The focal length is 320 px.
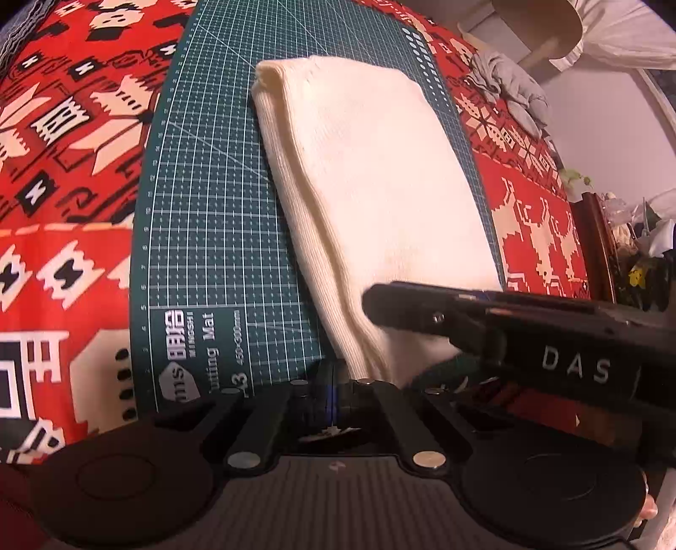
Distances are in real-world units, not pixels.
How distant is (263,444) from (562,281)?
1.487 ft

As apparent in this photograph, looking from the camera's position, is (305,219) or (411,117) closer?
(305,219)

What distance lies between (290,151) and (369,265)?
0.236ft

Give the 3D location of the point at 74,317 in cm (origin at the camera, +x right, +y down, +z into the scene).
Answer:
(-12.9, 1.1, 11.3)

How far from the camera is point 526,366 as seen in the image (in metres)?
0.076

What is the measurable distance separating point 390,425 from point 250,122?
192mm

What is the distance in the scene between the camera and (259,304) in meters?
0.162

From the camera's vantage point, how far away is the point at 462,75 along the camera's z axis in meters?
0.346

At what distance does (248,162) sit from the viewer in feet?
0.567

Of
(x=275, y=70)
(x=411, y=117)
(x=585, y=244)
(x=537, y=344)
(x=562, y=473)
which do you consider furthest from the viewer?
(x=585, y=244)

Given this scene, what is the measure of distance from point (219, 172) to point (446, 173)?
153 millimetres

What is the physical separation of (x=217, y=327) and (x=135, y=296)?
0.045 m

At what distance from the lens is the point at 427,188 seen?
0.188 meters

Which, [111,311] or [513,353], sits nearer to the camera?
[513,353]

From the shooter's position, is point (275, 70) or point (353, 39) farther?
point (353, 39)

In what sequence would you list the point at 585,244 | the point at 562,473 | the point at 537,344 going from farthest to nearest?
the point at 585,244 → the point at 537,344 → the point at 562,473

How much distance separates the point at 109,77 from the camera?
132 millimetres

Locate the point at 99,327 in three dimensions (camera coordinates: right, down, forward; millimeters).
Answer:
(-116, 16, 120)

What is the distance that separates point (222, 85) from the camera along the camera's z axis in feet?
0.565

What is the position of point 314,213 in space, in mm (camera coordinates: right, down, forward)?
(-12, -40, 150)

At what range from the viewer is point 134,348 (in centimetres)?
12.7

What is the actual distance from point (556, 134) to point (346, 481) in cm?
155.9

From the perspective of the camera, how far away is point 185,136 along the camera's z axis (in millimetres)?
155
